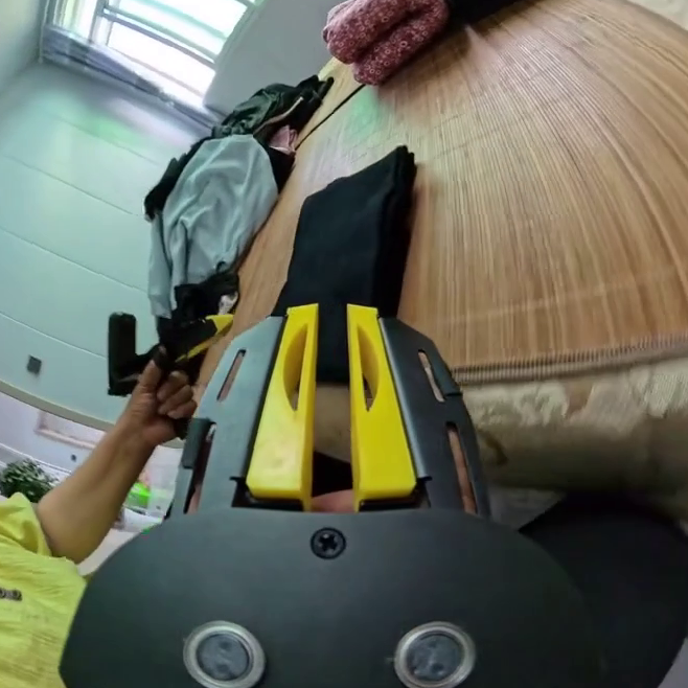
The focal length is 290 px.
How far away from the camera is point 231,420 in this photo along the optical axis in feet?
0.243

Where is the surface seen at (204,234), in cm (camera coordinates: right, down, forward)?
(-42.0, -32.4, 77.6)

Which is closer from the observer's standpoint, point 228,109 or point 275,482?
point 275,482

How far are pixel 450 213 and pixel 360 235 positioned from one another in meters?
0.088

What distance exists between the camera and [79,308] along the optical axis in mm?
1527

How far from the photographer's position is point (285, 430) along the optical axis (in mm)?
73

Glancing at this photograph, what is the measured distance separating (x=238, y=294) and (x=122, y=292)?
5.843 ft

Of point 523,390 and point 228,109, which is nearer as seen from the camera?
point 523,390

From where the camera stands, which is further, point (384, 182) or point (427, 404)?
point (384, 182)

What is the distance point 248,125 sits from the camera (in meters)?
0.765

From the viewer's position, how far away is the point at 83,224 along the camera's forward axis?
1522mm

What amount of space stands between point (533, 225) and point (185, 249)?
0.914 metres

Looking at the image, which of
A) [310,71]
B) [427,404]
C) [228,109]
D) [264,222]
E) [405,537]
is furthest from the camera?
[228,109]

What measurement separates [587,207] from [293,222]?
0.506 m

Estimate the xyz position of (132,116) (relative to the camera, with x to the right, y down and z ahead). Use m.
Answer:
(-1.932, -2.026, 1.696)

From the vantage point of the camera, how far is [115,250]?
1.706 m

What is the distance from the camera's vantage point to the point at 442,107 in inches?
11.54

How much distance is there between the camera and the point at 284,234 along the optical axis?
1.818 feet

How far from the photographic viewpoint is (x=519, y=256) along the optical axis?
0.175 meters

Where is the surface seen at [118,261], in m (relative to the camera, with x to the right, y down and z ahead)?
(-1.682, -0.583, 1.726)

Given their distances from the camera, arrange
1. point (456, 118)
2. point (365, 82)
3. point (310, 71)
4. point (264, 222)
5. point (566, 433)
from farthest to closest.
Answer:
point (310, 71), point (264, 222), point (365, 82), point (456, 118), point (566, 433)

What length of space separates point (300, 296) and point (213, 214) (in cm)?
62.4

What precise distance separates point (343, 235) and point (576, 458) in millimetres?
283
